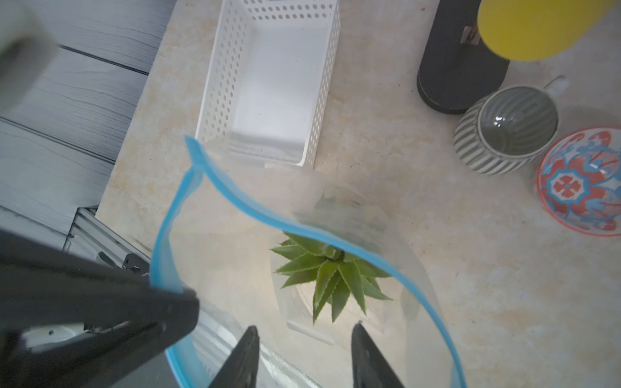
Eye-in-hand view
Which one's nearer, the spot at pixel column 535, row 302 or the spot at pixel column 219, row 352? Reply in plain English.
From the camera's viewpoint, the closer of the spot at pixel column 535, row 302 and the spot at pixel column 219, row 352 is the spot at pixel column 535, row 302.
Of the spot at pixel column 93, row 80 and the spot at pixel column 343, row 104, is the latter farther from the camera? Yes or no?
No.
Please determine whether the spot at pixel column 388, row 164 is closer to the camera than the spot at pixel column 160, row 268. Yes or no?
No.
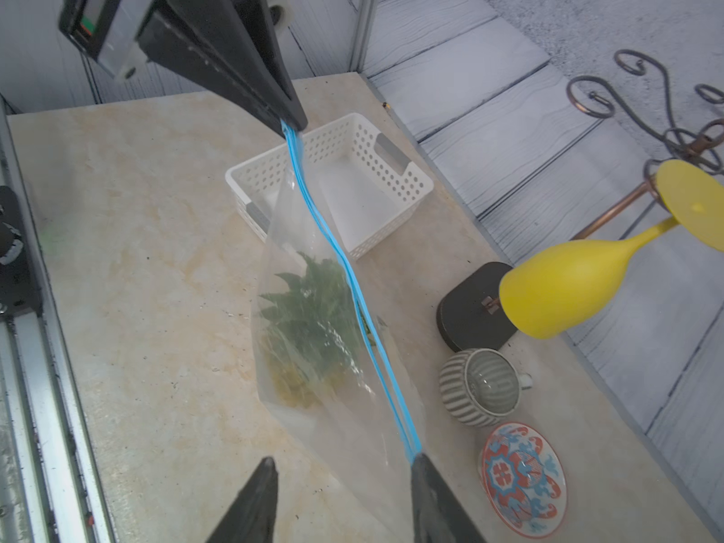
Which one's nearer, the spot at pixel column 258, row 370 or the spot at pixel column 44, row 193? Reply in plain English.
From the camera's viewpoint, the closer of the spot at pixel column 258, row 370 and the spot at pixel column 44, row 193 is the spot at pixel column 258, row 370.
Of the spot at pixel column 574, row 353 and the spot at pixel column 98, row 416, is the latter farther from the camera? Yes or no?
No.
Please determine whether the spot at pixel column 610, row 430 is closer to the camera than the spot at pixel column 130, row 488. Yes or no?
No.
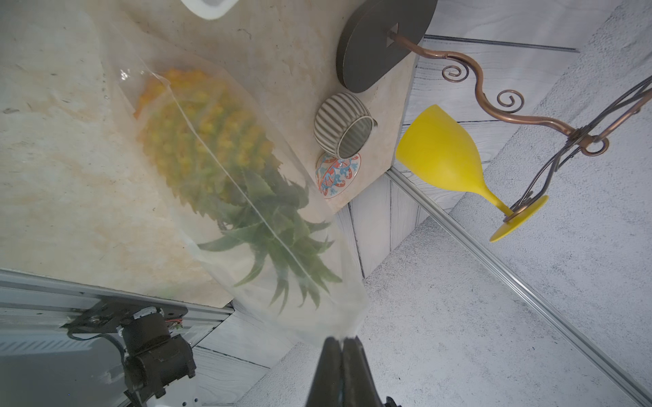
Which one's nearer, the spot at pixel column 96, row 349 or the spot at pixel column 204, row 306? Reply in plain English.
From the camera's viewpoint, the closer of the spot at pixel column 96, row 349 and the spot at pixel column 204, row 306 is the spot at pixel column 96, row 349.
Please determine whether the spot at pixel column 563, row 103 is closer to the camera than the spot at pixel column 527, row 267. Yes or no?
Yes.
